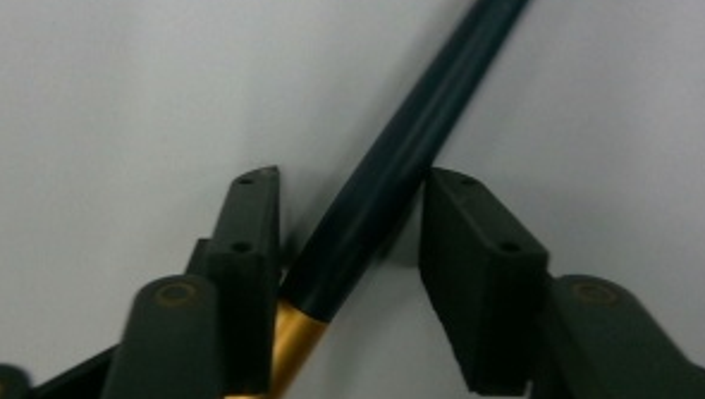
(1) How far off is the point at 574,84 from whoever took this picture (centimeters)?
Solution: 11.0 centimeters
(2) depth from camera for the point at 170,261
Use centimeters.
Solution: 11.1 centimeters
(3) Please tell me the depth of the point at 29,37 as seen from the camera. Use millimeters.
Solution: 99 millimeters
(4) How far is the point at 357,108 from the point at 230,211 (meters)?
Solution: 0.040 meters
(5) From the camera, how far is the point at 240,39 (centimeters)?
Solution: 10.3 centimeters
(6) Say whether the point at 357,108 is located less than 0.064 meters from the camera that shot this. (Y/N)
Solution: N
